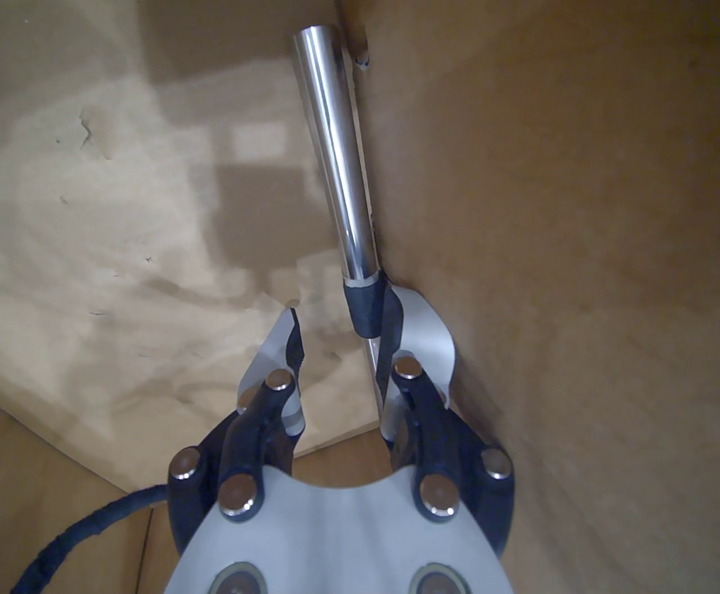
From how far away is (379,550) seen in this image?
0.06 m

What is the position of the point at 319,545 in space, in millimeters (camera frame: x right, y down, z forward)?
(-5, 54, 59)

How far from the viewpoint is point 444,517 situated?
61 millimetres

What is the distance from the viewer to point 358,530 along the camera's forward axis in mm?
61

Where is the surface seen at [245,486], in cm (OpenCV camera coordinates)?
(-2.3, 4.4, 6.4)

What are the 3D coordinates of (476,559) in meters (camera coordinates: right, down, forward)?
(0.030, 0.058, 0.057)

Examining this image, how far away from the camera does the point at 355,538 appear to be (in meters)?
0.06

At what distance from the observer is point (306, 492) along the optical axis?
6.6cm

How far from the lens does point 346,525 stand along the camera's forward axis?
0.06m

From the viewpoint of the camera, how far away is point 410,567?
0.06 meters

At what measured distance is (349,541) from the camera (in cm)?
5.9

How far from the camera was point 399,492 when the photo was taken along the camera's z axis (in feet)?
0.22
